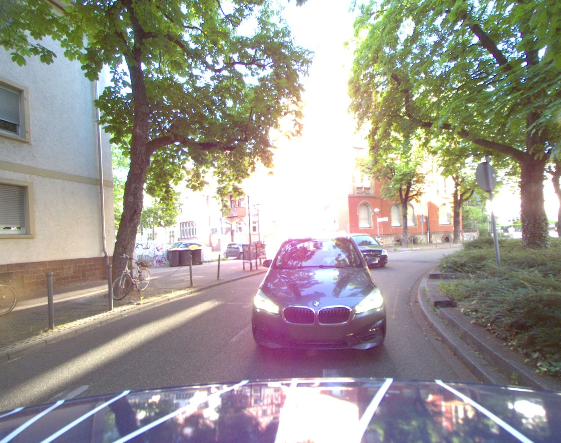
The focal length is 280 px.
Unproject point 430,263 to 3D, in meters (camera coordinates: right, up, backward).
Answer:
(7.63, -2.14, -13.58)

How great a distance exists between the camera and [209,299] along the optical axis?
26.5 feet

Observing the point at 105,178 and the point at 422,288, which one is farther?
the point at 105,178

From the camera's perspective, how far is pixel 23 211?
30.5 ft

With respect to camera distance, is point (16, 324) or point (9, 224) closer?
point (16, 324)

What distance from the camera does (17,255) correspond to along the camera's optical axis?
29.4 feet

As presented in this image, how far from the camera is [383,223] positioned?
28649mm

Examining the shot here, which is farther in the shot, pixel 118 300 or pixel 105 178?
pixel 105 178

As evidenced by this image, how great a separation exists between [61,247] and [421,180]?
940 inches

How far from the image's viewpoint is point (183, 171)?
1254 cm

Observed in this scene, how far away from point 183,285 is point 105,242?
3848 millimetres

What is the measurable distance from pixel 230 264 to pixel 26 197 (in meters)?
10.9

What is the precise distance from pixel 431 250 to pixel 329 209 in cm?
1018

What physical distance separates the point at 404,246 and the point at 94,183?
936 inches

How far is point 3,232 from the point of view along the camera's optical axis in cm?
911

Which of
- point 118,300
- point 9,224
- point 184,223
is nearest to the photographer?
point 118,300

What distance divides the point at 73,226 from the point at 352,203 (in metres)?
21.7

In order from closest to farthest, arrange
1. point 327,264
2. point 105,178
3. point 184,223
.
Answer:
point 327,264
point 105,178
point 184,223

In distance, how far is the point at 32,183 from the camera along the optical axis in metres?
9.54

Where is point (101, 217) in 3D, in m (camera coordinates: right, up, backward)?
(-6.93, 0.14, -11.38)

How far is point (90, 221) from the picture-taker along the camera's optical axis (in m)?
11.1

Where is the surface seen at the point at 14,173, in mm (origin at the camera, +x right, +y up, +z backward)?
(-8027, 1429, -9109)

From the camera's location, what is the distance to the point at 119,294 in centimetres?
755
